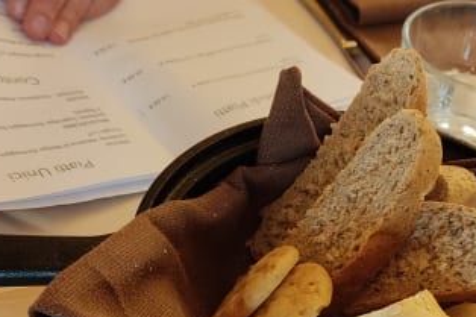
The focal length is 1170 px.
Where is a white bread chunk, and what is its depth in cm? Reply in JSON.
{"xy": [344, 141], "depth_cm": 50.4}
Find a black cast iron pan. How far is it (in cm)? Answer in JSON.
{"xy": [32, 252], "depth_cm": 43.9}
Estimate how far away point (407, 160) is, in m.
0.450
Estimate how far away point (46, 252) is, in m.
0.441
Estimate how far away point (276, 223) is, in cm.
50.7
